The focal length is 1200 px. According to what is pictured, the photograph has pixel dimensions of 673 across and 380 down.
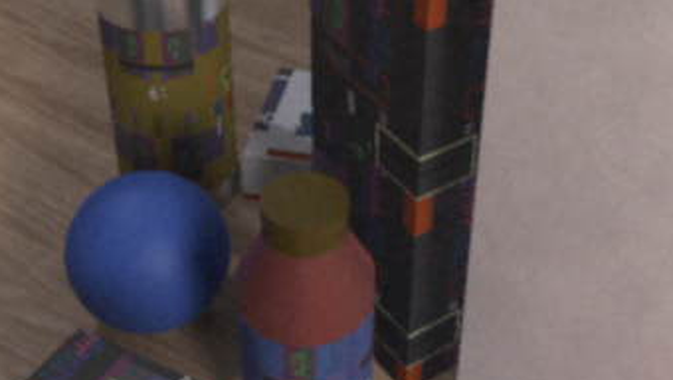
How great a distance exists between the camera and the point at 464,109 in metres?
0.41

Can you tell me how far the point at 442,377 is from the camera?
49.6 centimetres

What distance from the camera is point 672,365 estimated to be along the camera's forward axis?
36.9cm

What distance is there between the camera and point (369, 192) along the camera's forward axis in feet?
1.48

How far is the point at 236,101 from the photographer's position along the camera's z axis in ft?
2.10

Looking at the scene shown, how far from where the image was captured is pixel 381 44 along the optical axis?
0.40 metres

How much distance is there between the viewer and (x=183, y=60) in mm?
510
